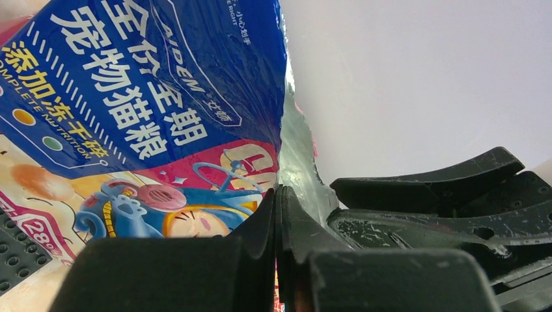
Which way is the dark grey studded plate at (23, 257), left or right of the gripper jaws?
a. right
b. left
b

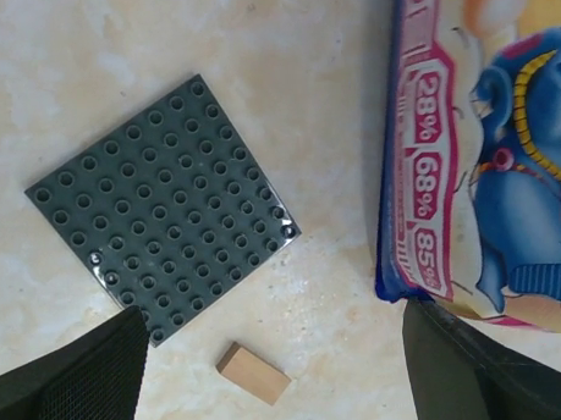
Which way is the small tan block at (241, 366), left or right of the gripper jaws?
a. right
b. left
b

